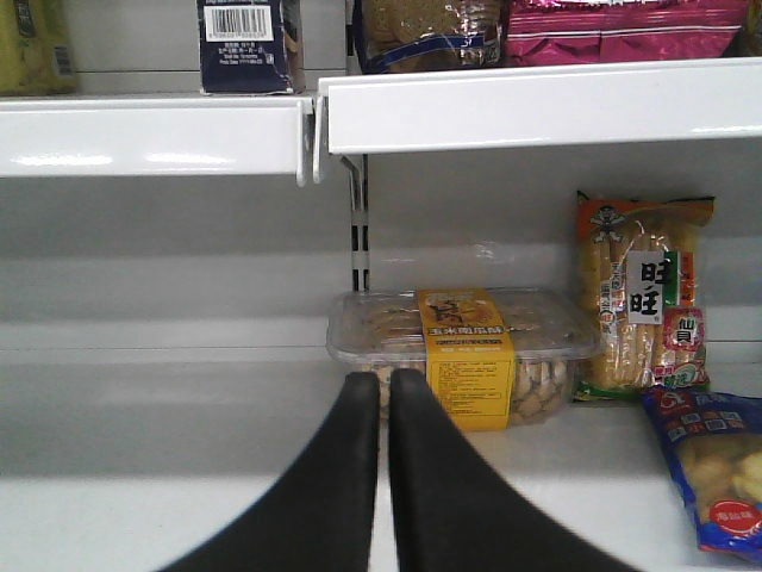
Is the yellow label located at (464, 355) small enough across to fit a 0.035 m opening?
No
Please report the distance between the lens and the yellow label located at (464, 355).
Maybe 0.495 m.
